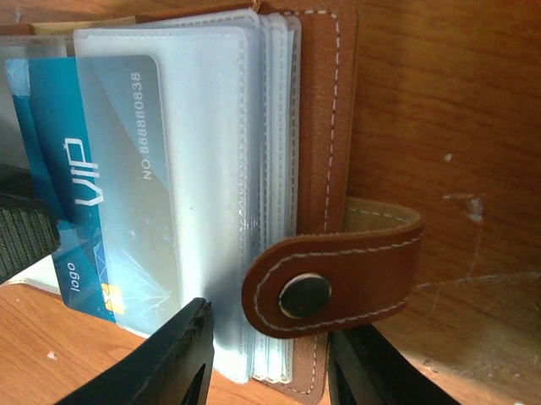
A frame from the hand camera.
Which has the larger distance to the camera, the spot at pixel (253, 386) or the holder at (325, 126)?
The spot at pixel (253, 386)

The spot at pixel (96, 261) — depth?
~10.5 centimetres

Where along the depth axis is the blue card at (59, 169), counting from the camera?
~9.9 centimetres

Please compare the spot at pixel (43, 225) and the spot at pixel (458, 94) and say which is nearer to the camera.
The spot at pixel (458, 94)

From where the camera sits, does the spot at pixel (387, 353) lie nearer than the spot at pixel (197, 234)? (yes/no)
Yes

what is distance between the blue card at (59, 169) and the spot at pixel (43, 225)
~1.7 centimetres

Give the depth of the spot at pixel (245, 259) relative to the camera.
~8.1 centimetres

